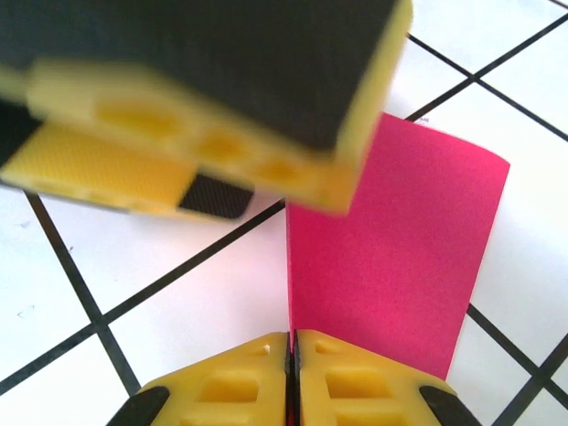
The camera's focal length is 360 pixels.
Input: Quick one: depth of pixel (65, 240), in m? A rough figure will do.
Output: Somewhere near 0.13 m.
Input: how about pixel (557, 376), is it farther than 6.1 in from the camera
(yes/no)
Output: no
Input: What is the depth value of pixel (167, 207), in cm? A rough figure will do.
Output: Maybe 10 cm.
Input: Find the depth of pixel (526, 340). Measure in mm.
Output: Pixel (526, 340) sits about 116 mm away.
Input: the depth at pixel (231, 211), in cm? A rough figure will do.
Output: Estimated at 11 cm.
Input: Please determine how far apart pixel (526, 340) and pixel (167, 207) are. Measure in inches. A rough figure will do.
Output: Around 5 in, point to point.
